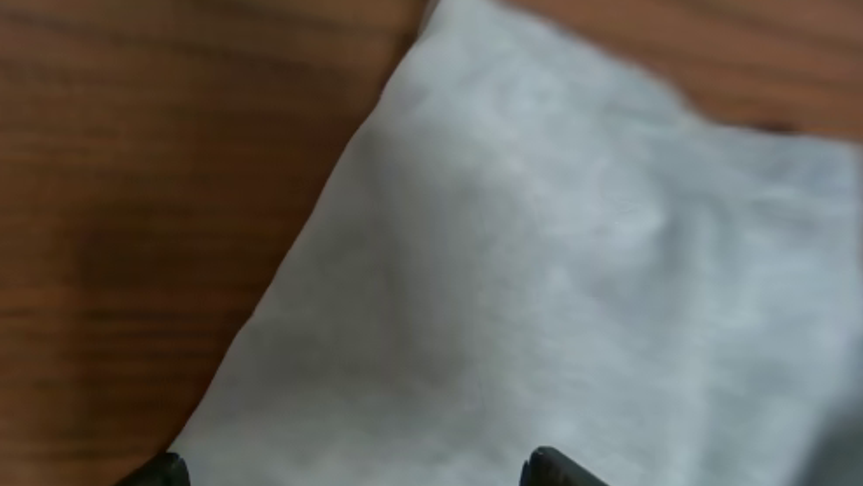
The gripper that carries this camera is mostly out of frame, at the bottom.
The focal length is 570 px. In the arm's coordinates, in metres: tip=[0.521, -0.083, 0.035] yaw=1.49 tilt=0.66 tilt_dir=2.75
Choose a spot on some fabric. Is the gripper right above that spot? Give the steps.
Fabric: pixel (575, 280)
Going straight down, the gripper lands at: (313, 446)
Gap right in the picture ≈ 0.072 m
Gap up in the picture ≈ 0.043 m
Picture right, in the arm's axes = (cos(yaw), sin(yaw)) = (cos(1.49), sin(1.49)) = (0.081, 0.997)
Picture up, in the arm's axes = (-sin(yaw), cos(yaw)) = (-0.997, 0.081)
Move = gap right × picture right + gap up × picture up = 0.072 × (0.081, 0.997) + 0.043 × (-0.997, 0.081) = (-0.037, 0.075) m
Target = tip + move = (0.521, -0.083) + (-0.037, 0.075) = (0.484, -0.008) m
Length of the move = √((-0.037)² + 0.075²) = 0.084 m
Lined up (within 0.02 m)? 0.084 ≥ 0.02, so no
